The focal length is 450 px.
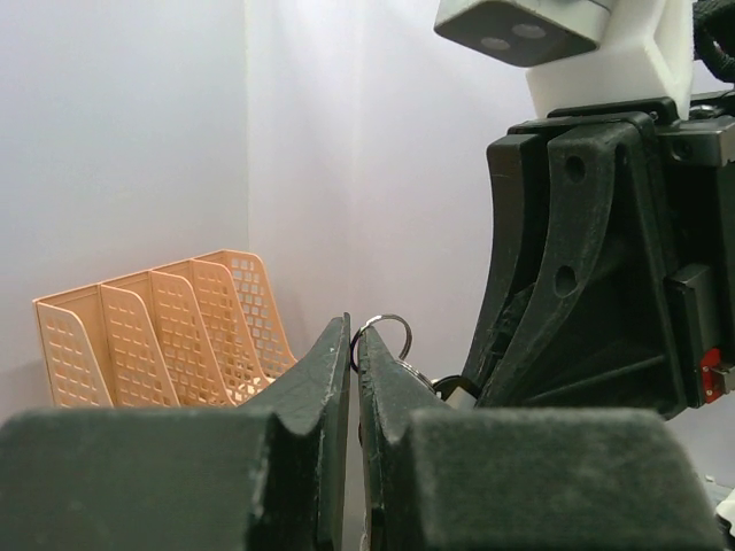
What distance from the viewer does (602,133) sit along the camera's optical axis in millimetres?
121

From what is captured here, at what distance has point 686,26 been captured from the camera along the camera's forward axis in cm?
12.1

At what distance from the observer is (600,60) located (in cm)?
13.0

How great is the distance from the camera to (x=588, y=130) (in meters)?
0.128

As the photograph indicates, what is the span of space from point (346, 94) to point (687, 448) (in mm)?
758

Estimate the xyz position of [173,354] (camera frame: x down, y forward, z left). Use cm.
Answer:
(11.4, 67.8, 28.0)

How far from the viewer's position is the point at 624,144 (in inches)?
4.67

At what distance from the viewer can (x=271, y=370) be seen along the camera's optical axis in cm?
81.2

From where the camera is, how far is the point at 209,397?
2.195 ft

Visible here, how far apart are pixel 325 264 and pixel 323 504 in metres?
0.790

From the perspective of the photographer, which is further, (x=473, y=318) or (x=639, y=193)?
(x=473, y=318)

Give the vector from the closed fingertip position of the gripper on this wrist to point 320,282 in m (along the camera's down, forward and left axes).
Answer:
(-0.011, 0.711, 0.071)

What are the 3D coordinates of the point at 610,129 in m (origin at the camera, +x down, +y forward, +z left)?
(-0.041, 0.122, -0.069)

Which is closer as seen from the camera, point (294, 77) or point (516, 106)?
point (516, 106)

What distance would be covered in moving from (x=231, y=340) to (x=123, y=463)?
28.98 inches

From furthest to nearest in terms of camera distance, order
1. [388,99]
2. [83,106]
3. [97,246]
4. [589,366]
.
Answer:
[388,99] → [97,246] → [83,106] → [589,366]

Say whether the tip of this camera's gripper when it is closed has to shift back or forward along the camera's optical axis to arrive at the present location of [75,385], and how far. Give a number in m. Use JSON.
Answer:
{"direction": "forward", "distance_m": 0.376}

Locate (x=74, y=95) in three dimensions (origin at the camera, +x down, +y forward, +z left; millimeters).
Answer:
(-239, 580, 372)

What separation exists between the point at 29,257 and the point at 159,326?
0.189m

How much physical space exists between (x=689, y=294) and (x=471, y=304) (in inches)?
24.21

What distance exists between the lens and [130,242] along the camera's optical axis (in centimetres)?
68.7

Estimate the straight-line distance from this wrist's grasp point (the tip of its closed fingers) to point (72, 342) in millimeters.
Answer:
483

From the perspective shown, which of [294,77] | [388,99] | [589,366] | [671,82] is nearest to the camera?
[671,82]

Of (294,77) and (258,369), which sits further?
(294,77)

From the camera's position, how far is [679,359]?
5.59 inches

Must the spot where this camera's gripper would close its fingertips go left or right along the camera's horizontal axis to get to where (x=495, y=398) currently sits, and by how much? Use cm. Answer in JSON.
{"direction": "right", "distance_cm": 4.7}

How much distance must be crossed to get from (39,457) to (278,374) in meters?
0.800
